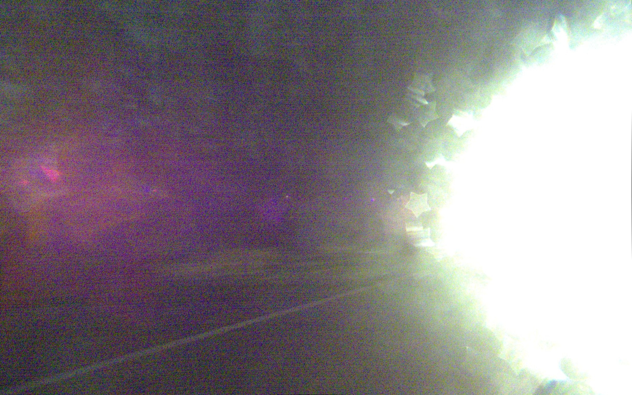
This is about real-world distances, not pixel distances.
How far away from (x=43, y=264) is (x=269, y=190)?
23.6 feet

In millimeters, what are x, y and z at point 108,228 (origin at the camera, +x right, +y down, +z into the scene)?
(-4383, 724, 7050)

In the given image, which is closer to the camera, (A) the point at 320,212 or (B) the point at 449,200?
(A) the point at 320,212

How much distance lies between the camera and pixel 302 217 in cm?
1067

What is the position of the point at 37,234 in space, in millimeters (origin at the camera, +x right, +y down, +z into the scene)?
(-5322, 760, 6347)

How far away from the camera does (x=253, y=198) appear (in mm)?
9236

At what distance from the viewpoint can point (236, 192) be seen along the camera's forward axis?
9307 mm

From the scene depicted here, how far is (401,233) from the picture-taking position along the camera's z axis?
448 inches

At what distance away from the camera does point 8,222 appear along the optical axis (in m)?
6.43

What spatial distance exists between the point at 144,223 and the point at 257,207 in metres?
3.59

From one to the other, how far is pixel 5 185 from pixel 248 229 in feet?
18.1

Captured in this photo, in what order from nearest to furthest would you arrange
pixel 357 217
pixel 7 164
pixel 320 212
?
1. pixel 7 164
2. pixel 320 212
3. pixel 357 217

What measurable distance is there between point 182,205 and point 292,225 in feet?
10.6

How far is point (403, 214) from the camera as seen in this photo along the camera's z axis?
14.4 m

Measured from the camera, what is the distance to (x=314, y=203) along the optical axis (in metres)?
12.2

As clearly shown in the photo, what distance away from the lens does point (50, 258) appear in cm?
583

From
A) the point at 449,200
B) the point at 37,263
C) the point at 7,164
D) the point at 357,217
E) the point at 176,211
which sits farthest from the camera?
the point at 449,200

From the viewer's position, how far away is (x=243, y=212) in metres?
10.2

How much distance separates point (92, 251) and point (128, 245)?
2.15ft

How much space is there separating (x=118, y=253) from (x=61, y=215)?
1947 mm

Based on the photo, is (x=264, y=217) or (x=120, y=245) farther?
(x=264, y=217)

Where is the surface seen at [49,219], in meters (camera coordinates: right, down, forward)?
(-5.55, 0.52, 6.92)

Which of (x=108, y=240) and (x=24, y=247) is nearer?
(x=24, y=247)
